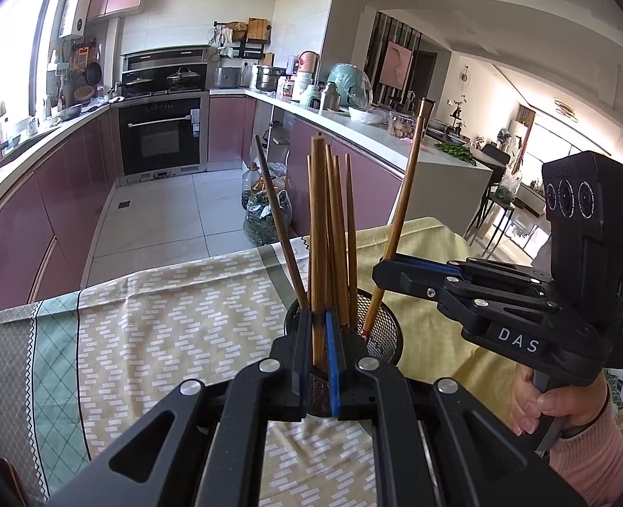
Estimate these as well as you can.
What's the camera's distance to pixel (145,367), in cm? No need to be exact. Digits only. 21
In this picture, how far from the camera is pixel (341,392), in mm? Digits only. 71
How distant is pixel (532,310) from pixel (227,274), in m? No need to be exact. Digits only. 0.32
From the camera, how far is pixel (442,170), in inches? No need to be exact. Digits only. 28
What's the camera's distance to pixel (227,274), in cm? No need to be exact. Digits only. 33
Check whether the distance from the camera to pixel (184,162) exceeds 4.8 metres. No.
